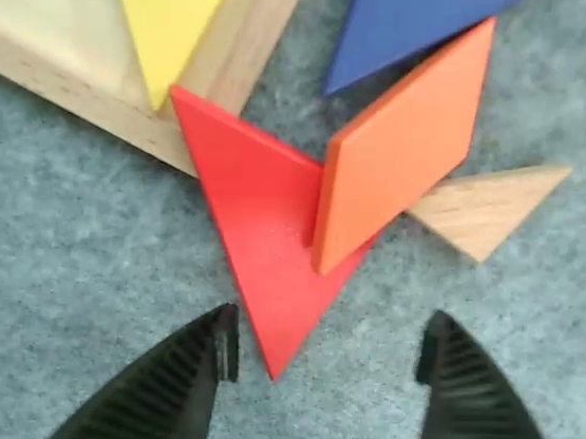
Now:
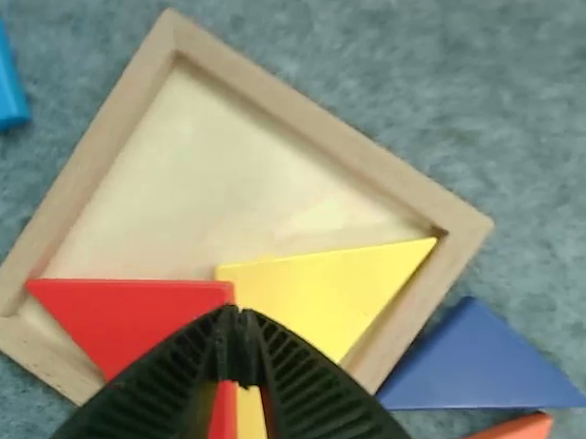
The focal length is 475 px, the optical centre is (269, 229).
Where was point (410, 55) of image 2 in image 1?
out of view
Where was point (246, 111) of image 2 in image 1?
out of view
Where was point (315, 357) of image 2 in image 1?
on the gripper
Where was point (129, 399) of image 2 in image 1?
on the gripper
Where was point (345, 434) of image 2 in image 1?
on the gripper
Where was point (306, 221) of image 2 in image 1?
out of view
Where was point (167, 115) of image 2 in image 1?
out of view
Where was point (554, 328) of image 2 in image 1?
out of view
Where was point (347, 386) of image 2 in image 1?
on the gripper
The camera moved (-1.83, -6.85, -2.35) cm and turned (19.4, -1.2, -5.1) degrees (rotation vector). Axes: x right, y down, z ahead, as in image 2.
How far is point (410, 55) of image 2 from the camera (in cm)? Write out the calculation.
In image 1: out of view, so can't triangulate
Estimated depth ~ 15.2 cm
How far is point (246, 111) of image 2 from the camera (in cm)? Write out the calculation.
In image 1: out of view, so can't triangulate
Estimated depth ~ 15.4 cm
